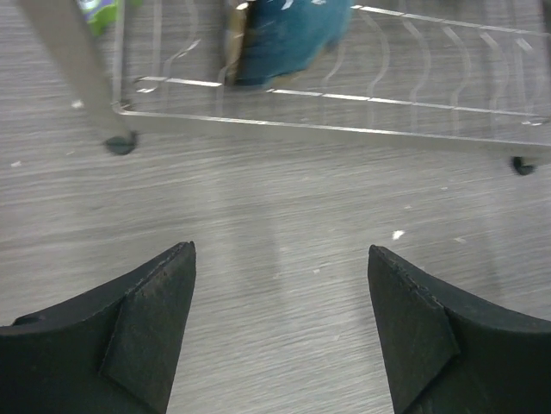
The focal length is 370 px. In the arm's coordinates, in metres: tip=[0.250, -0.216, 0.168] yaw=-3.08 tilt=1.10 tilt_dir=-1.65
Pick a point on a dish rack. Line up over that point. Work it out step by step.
Dish rack: pixel (449, 75)
Where the gripper would land: (233, 270)
Gap right in the image: about 0.210 m
Gap up in the image: about 0.192 m
Image right, in the arm's axes = (cos(yaw), sin(yaw)) = (cos(-3.08), sin(-3.08)) = (-0.998, -0.062)
Image up, in the arm's axes = (-sin(yaw), cos(yaw)) = (0.062, -0.998)
Move = gap right * image right + gap up * image up = 0.210 * (-0.998, -0.062) + 0.192 * (0.062, -0.998) = (-0.198, -0.205) m
Target = tip + move = (0.250, -0.216) + (-0.198, -0.205) = (0.052, -0.421) m
Distance to move = sqrt((-0.198)^2 + (-0.205)^2) = 0.285 m
Lined up already (within 0.02 m)? 0.285 >= 0.02, so no
